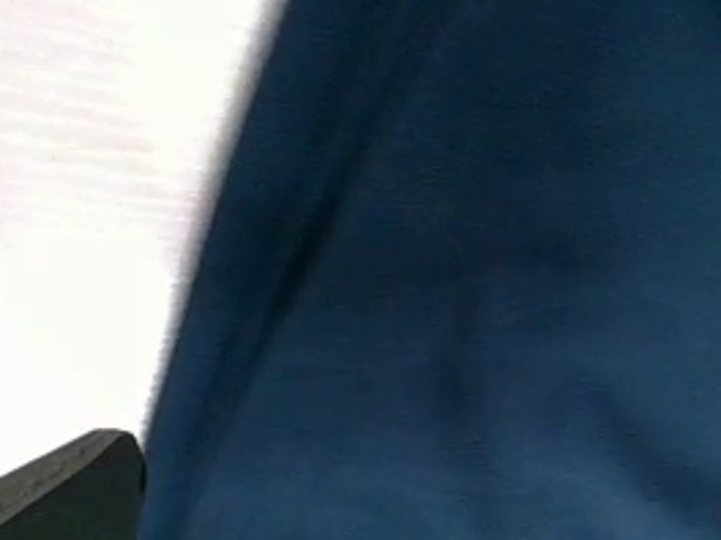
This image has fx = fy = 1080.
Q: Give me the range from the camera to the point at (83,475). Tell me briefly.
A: Roughly 13.3 centimetres from the viewpoint.
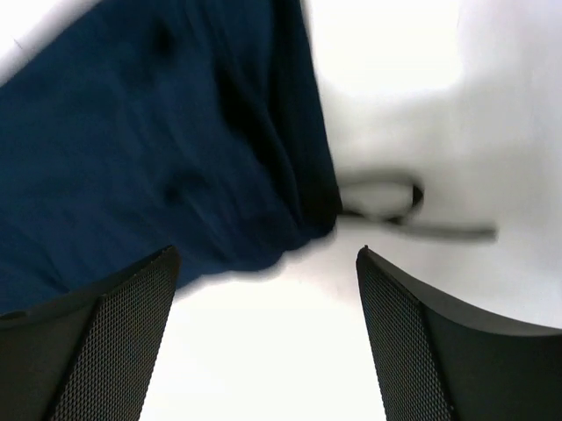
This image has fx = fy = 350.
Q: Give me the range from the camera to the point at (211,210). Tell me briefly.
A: Roughly 26.5 centimetres from the viewpoint.
